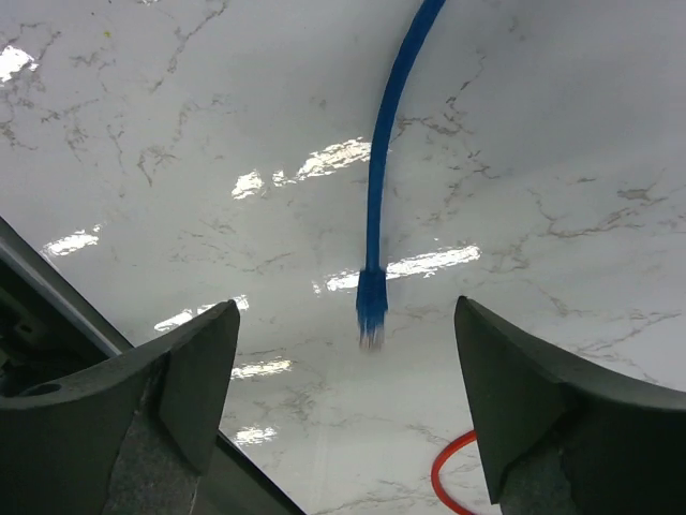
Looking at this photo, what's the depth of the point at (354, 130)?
around 16.1 cm
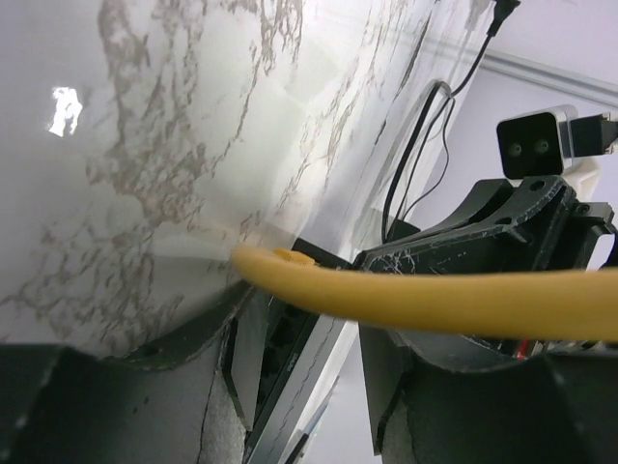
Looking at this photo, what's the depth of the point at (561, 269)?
around 19.2 cm
